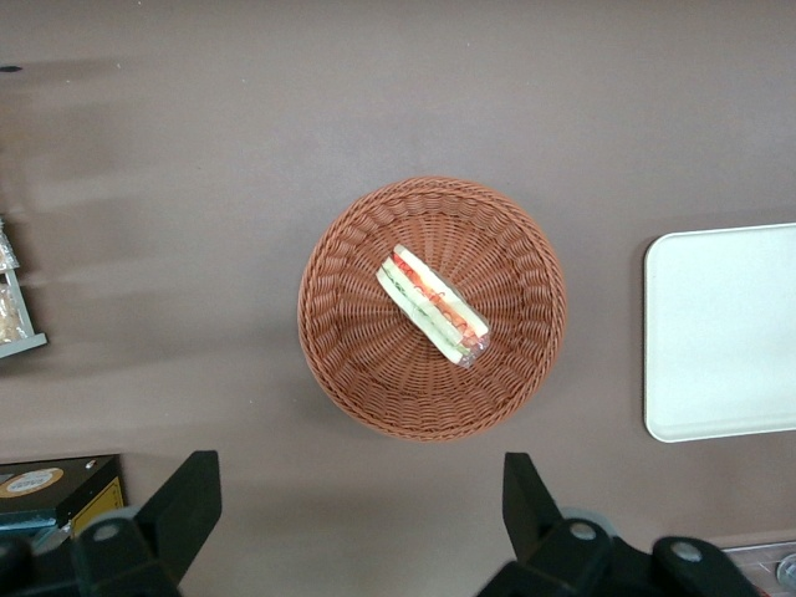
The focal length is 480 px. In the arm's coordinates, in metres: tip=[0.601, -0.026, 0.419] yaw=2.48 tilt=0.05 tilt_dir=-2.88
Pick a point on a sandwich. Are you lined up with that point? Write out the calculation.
Sandwich: at (432, 305)
Spot straight below the gripper: (377, 307)
Offset right in the image ≈ 0.055 m
Offset up in the image ≈ 0.012 m
Image right, in the arm's axes = (cos(yaw), sin(yaw)) = (cos(2.48), sin(2.48)) = (-0.789, 0.614)
Image up, in the arm's axes = (-sin(yaw), cos(yaw)) = (-0.614, -0.789)
Move = offset right × image right + offset up × image up = 0.055 × (-0.789, 0.614) + 0.012 × (-0.614, -0.789) = (-0.051, 0.024) m
New position = tip + move = (0.601, -0.026) + (-0.051, 0.024) = (0.550, -0.002) m
Length of the move = √((-0.051)² + 0.024²) = 0.056 m
Lined up (within 0.02 m)? 0.056 ≥ 0.02, so no
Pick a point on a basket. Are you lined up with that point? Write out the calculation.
Basket: at (361, 361)
Spot straight below the gripper: (377, 307)
Offset right in the image ≈ -0.021 m
Offset up in the image ≈ -0.064 m
Image right, in the arm's axes = (cos(yaw), sin(yaw)) = (cos(2.48), sin(2.48)) = (-0.789, 0.614)
Image up, in the arm's axes = (-sin(yaw), cos(yaw)) = (-0.614, -0.789)
Move = offset right × image right + offset up × image up = -0.021 × (-0.789, 0.614) + (-0.064) × (-0.614, -0.789) = (0.056, 0.038) m
New position = tip + move = (0.601, -0.026) + (0.056, 0.038) = (0.657, 0.012) m
Length of the move = √(0.056² + 0.038²) = 0.068 m
Lined up (within 0.02 m)? 0.068 ≥ 0.02, so no
